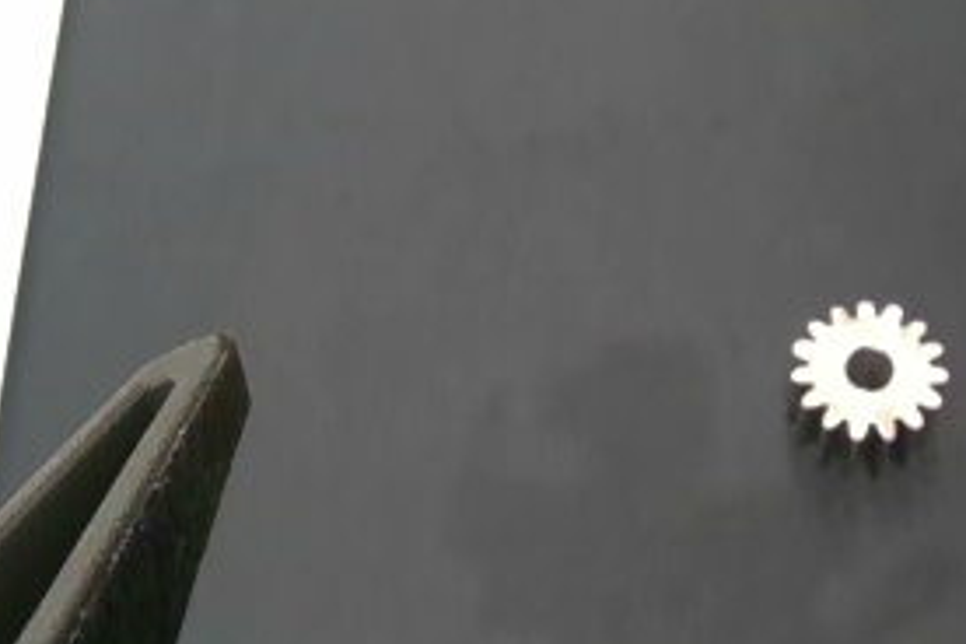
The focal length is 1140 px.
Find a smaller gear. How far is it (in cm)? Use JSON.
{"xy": [866, 372], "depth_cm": 38.8}
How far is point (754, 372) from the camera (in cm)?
41.3
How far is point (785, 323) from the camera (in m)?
0.420
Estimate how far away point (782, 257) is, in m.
0.432
